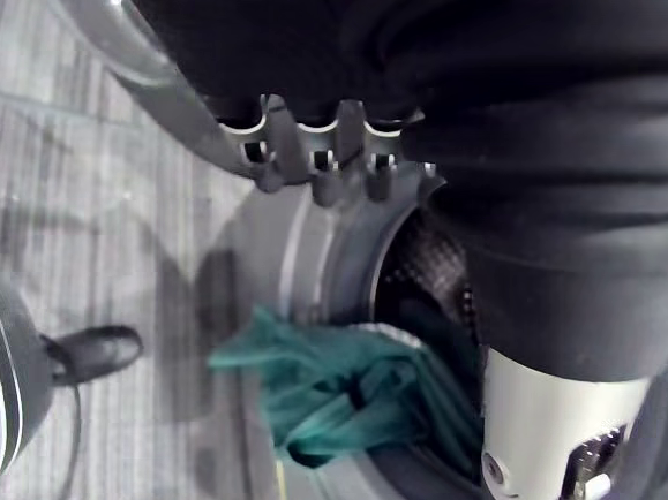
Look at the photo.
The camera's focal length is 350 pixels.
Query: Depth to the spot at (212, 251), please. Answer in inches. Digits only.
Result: 25.5
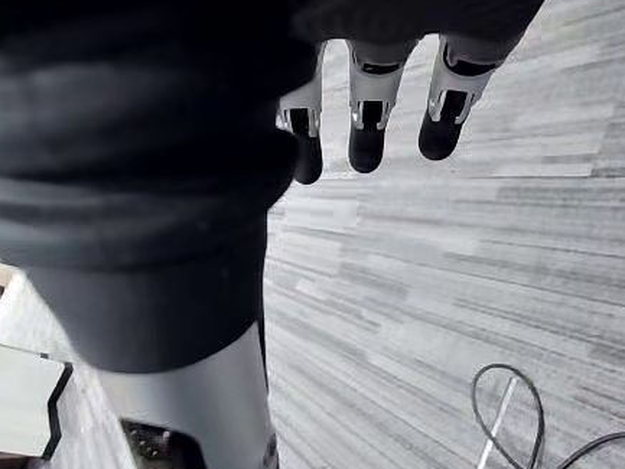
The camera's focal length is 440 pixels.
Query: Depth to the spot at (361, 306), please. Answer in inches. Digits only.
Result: 36.4
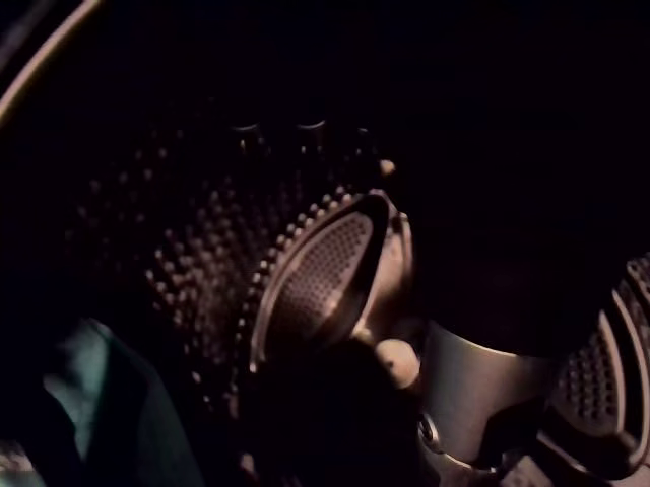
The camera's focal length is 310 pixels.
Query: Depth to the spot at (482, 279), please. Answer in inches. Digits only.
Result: 3.0
